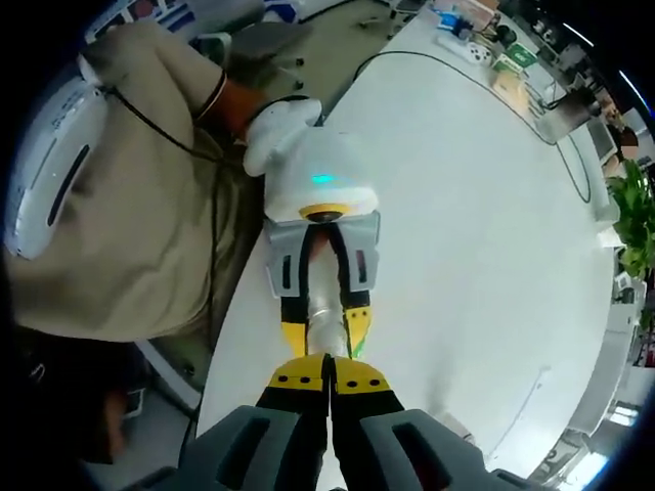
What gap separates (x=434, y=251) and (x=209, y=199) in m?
0.291

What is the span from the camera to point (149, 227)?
161 mm

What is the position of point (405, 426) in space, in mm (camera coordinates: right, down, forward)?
(21, 53, 48)

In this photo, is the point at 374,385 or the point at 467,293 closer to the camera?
the point at 374,385

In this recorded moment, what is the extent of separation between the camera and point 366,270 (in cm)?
17.5

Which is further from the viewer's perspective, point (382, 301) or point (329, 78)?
point (329, 78)

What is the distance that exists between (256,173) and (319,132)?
44 mm

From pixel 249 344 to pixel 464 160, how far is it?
391 millimetres

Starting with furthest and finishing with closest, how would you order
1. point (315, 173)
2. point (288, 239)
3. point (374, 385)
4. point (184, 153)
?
point (184, 153) → point (288, 239) → point (315, 173) → point (374, 385)

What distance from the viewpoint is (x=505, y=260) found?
259 mm

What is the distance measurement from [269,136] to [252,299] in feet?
0.593

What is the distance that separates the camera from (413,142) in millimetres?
268

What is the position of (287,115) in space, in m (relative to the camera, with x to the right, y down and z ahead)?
(-0.028, -0.078, 0.104)

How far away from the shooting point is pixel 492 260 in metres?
0.257

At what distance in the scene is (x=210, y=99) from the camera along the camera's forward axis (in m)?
0.235

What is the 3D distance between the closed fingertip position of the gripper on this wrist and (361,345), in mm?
58

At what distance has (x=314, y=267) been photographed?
240 mm

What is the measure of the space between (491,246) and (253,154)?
316 mm

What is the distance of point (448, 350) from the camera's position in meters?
0.239

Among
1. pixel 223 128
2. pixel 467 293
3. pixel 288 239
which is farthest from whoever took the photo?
pixel 223 128

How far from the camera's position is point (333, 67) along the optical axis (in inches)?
44.73

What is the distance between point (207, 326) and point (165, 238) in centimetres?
15.1

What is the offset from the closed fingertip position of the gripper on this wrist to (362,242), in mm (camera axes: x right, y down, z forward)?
(10, -63, 47)

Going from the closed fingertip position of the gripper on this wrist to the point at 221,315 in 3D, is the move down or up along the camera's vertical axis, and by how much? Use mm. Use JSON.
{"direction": "down", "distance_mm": 30}

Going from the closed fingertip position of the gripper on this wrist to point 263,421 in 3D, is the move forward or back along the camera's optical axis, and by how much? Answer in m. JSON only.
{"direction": "back", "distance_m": 0.080}

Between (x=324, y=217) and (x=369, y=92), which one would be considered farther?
(x=369, y=92)

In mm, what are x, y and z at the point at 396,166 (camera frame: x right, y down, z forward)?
(78, -113, 262)
